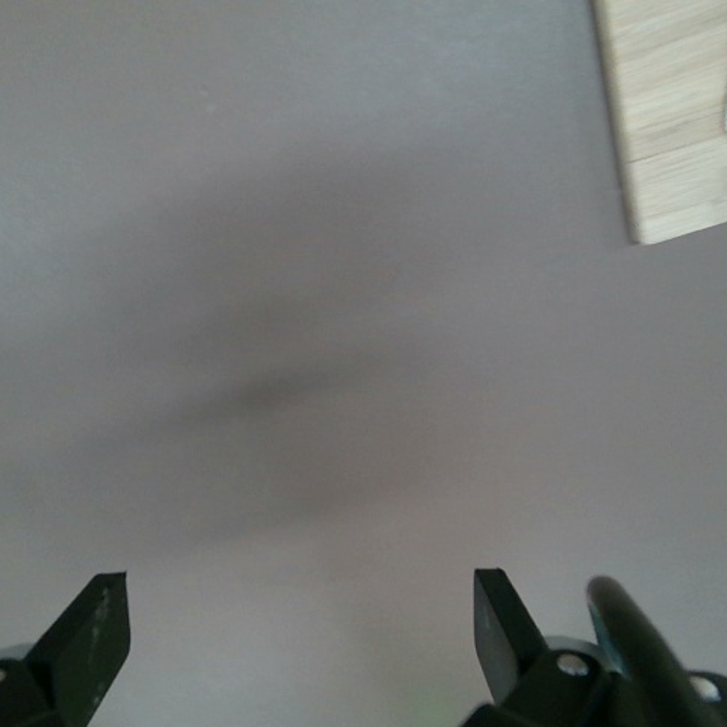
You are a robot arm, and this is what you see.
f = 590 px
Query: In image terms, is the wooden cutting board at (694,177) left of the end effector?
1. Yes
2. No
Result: 2. No
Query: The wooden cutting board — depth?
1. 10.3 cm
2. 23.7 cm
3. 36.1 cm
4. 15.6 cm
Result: 3. 36.1 cm
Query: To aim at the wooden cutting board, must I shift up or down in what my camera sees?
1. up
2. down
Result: 1. up
